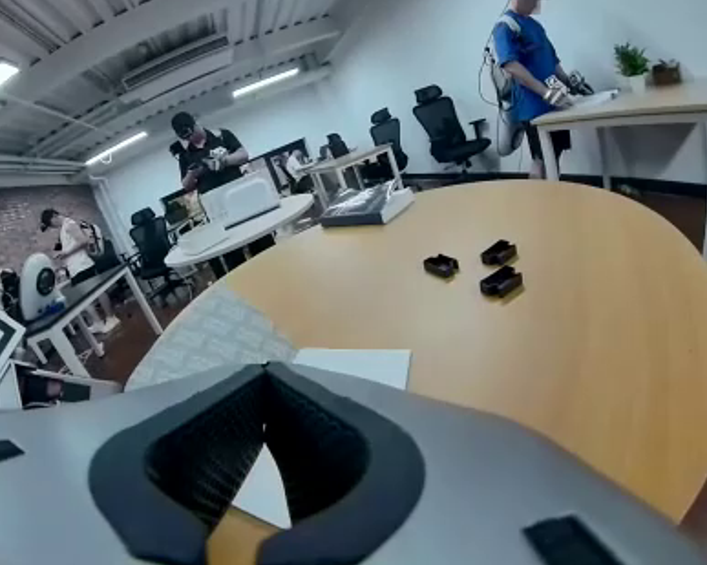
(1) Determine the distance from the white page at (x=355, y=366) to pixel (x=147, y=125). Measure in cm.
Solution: 540
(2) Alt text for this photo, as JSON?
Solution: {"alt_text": "Wide-angle view from a gripper over a round table with three small black objects, with people working at other tables in the background"}
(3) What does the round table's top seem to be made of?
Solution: It seems to be made of wood or a wood-look laminate.
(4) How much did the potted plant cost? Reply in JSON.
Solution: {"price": null, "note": "The photo doesn't show what the plant cost, so I can't tell."}
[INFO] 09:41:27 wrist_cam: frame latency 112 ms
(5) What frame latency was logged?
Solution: The logged frame latency was 112 ms.
